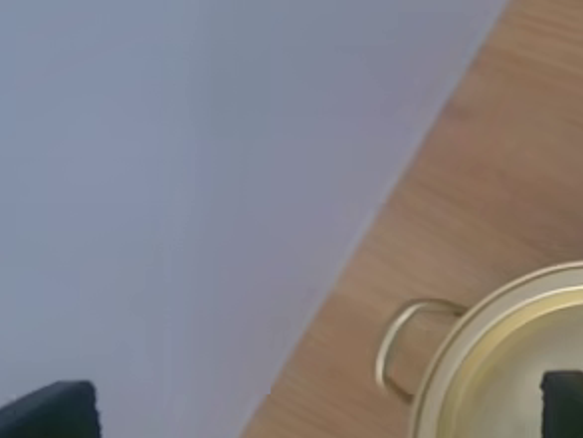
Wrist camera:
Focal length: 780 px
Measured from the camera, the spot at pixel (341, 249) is 47.9 cm away.
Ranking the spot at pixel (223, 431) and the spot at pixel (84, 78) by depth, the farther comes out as the spot at pixel (223, 431).
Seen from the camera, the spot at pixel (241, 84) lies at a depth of 36.3 cm.
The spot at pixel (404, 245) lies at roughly 47.0 cm from the camera.
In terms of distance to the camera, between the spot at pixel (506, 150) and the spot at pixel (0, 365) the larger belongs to the spot at pixel (506, 150).
